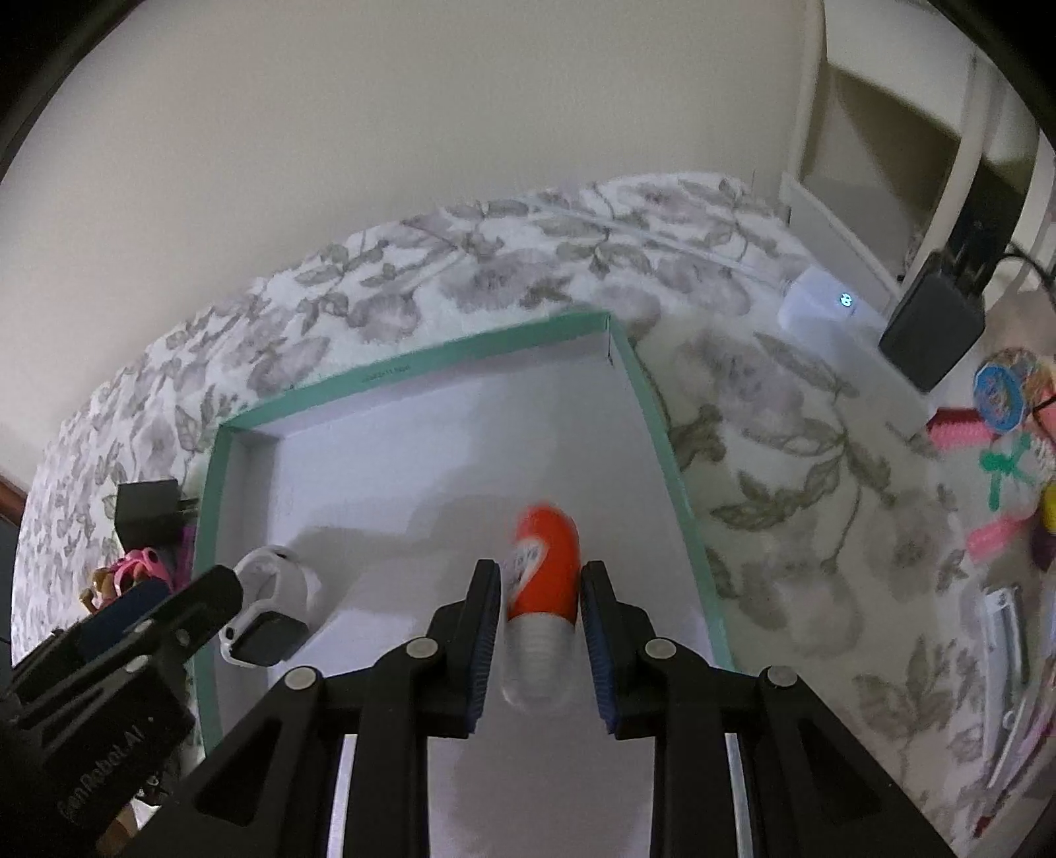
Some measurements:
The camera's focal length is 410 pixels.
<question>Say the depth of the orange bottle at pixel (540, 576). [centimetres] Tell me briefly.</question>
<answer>That's 10.9 centimetres.</answer>
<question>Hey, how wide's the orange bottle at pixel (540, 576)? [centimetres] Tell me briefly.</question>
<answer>My estimate is 2.0 centimetres.</answer>
